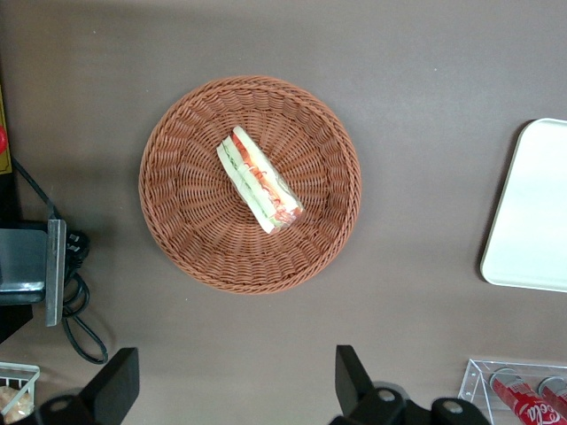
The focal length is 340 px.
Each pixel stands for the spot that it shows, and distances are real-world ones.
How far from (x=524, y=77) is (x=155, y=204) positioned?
552 mm

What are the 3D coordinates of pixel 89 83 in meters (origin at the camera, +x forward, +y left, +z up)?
(0.467, 0.269, 0.183)

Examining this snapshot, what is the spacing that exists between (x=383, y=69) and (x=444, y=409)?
0.471m

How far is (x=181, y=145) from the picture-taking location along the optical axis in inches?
18.50

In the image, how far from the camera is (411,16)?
464 mm

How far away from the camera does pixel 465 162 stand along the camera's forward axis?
0.518 meters

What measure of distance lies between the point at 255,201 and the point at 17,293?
1.166ft

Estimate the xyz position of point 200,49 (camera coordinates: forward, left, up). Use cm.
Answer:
(46.2, 11.5, 22.7)

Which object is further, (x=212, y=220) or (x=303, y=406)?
(x=303, y=406)

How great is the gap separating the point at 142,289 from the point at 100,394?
0.473 m

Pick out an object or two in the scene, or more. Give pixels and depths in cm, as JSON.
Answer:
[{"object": "cream tray", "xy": [532, 212], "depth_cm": 54.1}, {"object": "sandwich", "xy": [260, 180], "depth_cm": 41.5}, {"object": "round reddish-brown basket", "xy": [196, 204], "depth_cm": 50.1}]

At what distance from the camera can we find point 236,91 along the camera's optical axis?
1.409 ft

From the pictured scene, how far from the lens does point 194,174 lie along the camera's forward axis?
490 mm

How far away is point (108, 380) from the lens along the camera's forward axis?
115 millimetres

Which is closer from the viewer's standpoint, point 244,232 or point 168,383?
point 244,232

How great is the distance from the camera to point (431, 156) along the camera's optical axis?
1.684 feet

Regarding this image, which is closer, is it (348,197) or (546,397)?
(348,197)

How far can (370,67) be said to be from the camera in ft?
1.568
